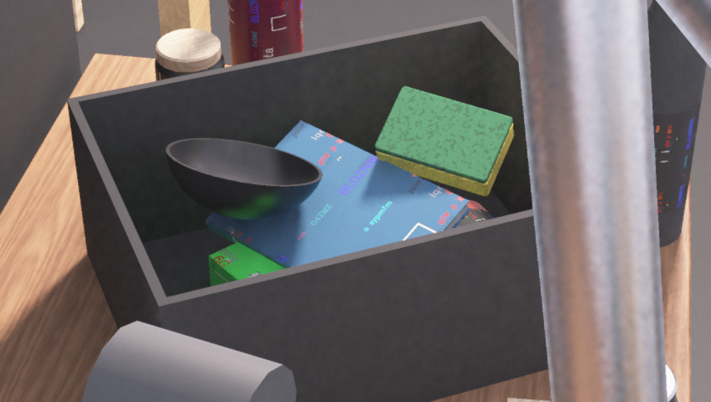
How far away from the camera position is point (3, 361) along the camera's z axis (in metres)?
1.34

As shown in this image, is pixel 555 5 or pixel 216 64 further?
pixel 216 64

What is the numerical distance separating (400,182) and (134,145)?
246mm

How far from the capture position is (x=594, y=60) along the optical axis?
2.676ft

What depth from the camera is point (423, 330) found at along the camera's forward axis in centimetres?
125.2

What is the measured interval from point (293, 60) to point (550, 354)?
1.817ft

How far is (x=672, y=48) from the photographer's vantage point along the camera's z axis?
1351 millimetres

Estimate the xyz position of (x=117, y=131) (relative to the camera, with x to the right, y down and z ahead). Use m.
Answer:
(-0.211, -0.061, 1.393)

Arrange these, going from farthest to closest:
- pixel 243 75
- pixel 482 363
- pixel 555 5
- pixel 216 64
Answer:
pixel 216 64 > pixel 243 75 > pixel 482 363 > pixel 555 5

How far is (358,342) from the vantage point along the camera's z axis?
1233 mm

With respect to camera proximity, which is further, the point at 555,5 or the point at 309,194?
the point at 309,194

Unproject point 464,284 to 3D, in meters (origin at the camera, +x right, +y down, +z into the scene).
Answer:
(0.086, 0.066, 1.240)

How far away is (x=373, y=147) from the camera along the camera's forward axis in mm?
1509

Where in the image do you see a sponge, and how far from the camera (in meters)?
[445, 141], 1.346 meters

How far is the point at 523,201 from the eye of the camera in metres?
1.47

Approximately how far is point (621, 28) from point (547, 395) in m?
0.56

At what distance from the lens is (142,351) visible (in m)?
0.78

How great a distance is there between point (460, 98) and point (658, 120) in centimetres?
21.4
